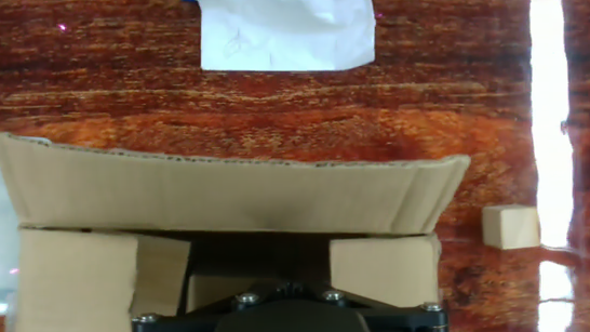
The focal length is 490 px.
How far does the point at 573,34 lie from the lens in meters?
0.424

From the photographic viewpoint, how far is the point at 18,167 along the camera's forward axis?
8.15 inches

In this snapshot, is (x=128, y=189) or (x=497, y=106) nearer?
(x=128, y=189)

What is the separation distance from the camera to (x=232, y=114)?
38.6 cm

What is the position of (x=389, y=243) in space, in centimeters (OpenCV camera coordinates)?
(4.9, 4.1, 25.5)

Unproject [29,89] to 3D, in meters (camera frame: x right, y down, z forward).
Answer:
(-0.198, -0.057, 0.366)

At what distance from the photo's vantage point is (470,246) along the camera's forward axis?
0.410 m

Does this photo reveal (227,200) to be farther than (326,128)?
No

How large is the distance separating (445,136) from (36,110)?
1.058 ft

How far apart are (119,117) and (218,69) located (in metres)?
0.084

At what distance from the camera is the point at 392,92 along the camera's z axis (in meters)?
0.403

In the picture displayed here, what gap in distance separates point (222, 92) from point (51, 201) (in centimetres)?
18.7

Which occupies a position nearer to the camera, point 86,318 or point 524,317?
point 86,318

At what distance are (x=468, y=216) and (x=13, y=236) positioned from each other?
0.352 metres

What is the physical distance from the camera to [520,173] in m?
0.416

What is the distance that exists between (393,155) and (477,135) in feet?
0.242

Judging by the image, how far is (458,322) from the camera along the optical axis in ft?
1.339

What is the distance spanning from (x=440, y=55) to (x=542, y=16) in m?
0.099

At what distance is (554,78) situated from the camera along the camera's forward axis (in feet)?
1.381

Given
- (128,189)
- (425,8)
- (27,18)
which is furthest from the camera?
(425,8)

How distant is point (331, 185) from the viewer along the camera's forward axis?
0.225 metres

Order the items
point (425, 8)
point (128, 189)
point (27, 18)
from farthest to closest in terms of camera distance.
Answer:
point (425, 8)
point (27, 18)
point (128, 189)

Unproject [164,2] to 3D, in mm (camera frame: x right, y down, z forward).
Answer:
(-101, -126, 379)
